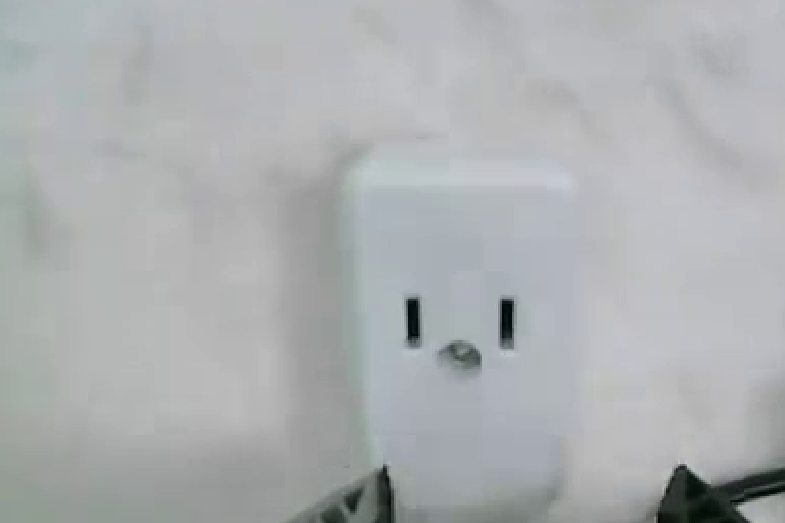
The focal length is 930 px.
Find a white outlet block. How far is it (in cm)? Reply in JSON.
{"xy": [460, 243], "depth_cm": 13.3}
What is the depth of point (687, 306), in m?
0.139
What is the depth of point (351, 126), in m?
0.129
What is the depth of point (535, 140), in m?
0.130
